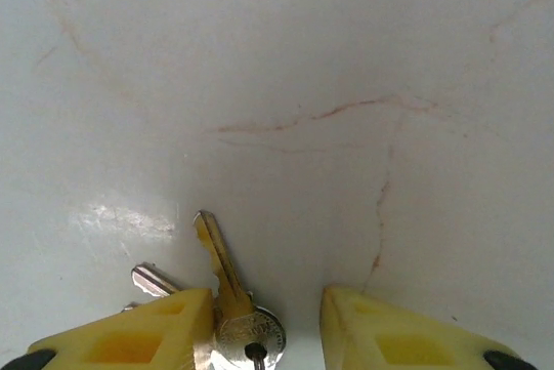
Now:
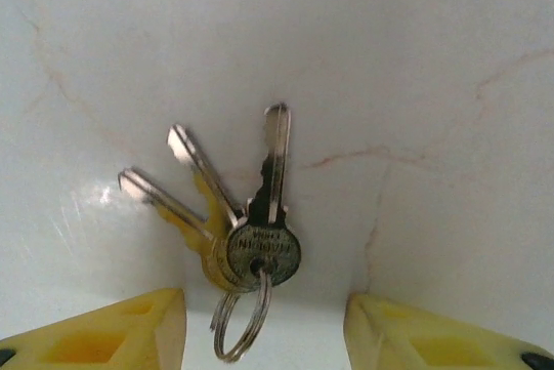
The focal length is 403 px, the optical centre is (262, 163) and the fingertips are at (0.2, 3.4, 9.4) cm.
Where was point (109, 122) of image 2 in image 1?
[119, 73]
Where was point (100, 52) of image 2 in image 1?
[114, 1]
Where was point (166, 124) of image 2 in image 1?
[176, 75]
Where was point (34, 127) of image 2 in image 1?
[45, 80]
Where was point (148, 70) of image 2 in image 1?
[161, 17]
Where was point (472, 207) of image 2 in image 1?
[486, 160]
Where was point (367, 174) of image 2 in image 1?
[378, 125]
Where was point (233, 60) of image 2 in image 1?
[247, 5]
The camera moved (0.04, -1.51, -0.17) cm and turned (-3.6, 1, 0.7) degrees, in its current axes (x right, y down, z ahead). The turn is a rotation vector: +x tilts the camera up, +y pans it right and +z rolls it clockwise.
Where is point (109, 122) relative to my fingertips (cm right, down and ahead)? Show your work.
Same point in image 1: (119, 73)
Lens distortion: small
Without the rotation = (119, 73) rotated by (3.6, -1, -0.7) degrees = (107, 47)
Shift in y = 47 - 122 = -75 px
Pixels from centre = 47 - 163 = -116 px
Depth = (focal length * move down - pixels from centre * move ahead) / shift = (403 * (-1.51) - (-116) * (-0.17)) / (-75) = (-608.53 - 19.72) / (-75) = -628.25 / (-75) = 8.4 cm
Right of the camera = (x - centre x) * depth / focal length = (109 - 262) * 8.4 / 403 = -3.2 cm
Down from the camera = (y - centre y) * depth / focal length = (122 - 163) * 8.4 / 403 = -0.9 cm
From the fingertips = (right, down, depth) - fingertips = (-3.2, -0.9, 8.4) - (0.2, 3.4, 9.4) = (-3.4, -4.3, -1.0) cm
Is that point where the fingertips would close? no
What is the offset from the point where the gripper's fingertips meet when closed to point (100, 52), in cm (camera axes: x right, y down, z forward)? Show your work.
Same point in image 1: (114, 1)
Lens distortion: small
Without the rotation = (114, 1) rotated by (3.6, -1, -0.7) degrees = (99, -28)
Shift in y = -28 - 52 = -80 px
Pixels from centre = -28 - 163 = -191 px
Depth = (focal length * move down - pixels from centre * move ahead) / shift = (403 * (-1.51) - (-191) * (-0.17)) / (-80) = (-608.53 - 32.47) / (-80) = -641 / (-80) = 8.0 cm
Right of the camera = (x - centre x) * depth / focal length = (100 - 262) * 8.0 / 403 = -3.2 cm
Down from the camera = (y - centre y) * depth / focal length = (52 - 163) * 8.0 / 403 = -2.2 cm
From the fingertips = (right, down, depth) - fingertips = (-3.2, -2.2, 8.0) - (0.2, 3.4, 9.4) = (-3.4, -5.6, -1.4) cm
Is that point where the fingertips would close? no
